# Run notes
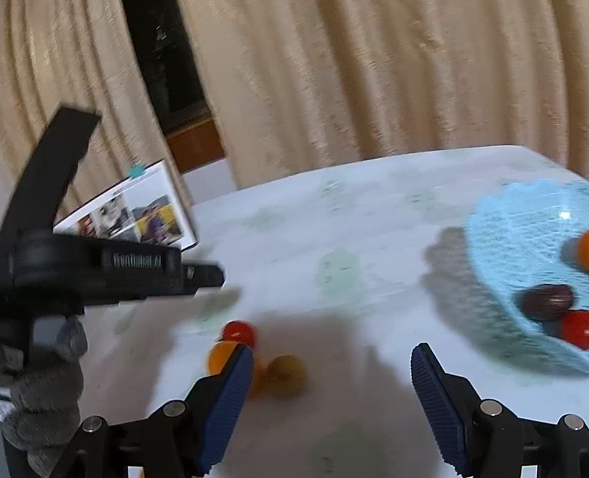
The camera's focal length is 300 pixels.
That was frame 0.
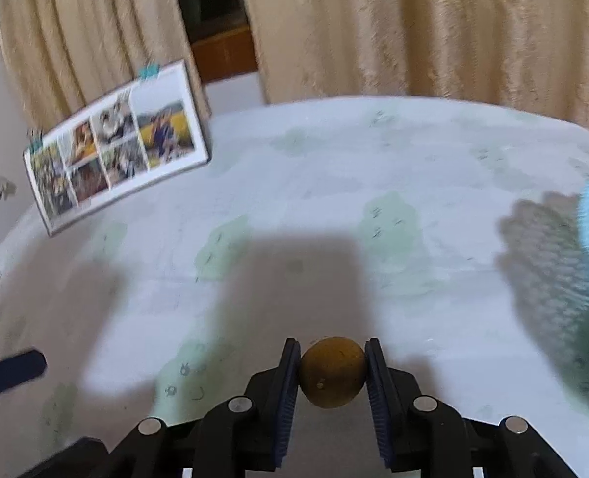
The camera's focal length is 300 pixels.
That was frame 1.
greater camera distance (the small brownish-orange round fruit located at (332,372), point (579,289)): Point (579,289).
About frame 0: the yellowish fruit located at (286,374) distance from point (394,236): 19.1 cm.
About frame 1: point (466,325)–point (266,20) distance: 60.9 cm.
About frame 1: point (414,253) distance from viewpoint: 18.2 cm.
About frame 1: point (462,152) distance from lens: 27.1 cm.
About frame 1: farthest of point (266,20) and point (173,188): Point (266,20).
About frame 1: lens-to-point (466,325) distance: 13.5 cm.
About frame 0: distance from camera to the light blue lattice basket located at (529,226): 20.7 cm.
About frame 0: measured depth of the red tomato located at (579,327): 11.1 cm.
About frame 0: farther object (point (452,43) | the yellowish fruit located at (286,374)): Point (452,43).
